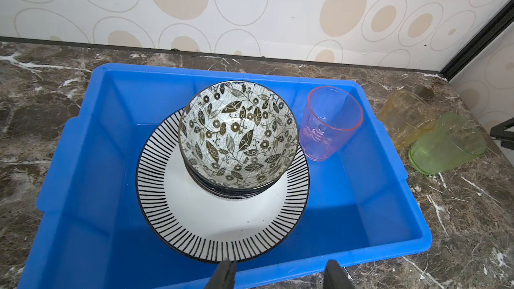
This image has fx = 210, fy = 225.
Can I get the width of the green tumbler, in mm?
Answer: 75
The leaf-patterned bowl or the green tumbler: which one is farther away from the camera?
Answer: green tumbler
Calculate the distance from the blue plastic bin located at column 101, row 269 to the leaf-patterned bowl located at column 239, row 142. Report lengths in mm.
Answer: 189
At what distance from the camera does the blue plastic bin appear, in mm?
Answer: 222
